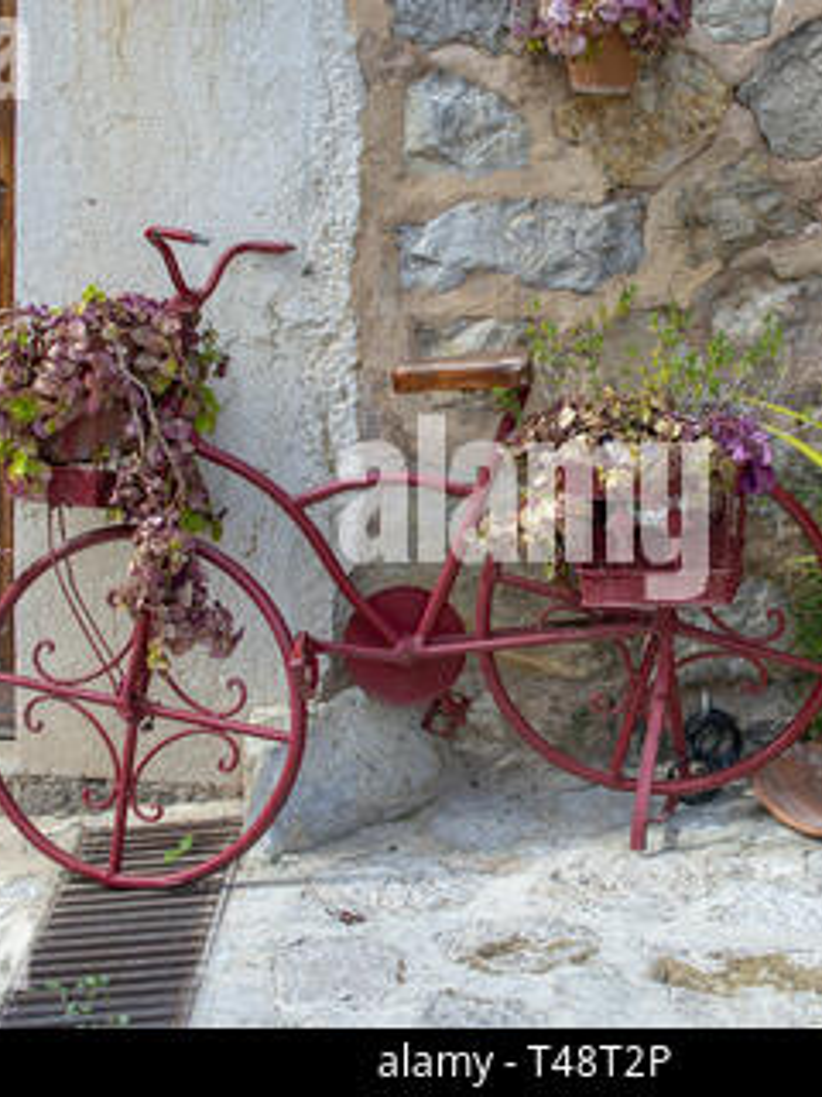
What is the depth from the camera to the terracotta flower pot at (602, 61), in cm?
328.9
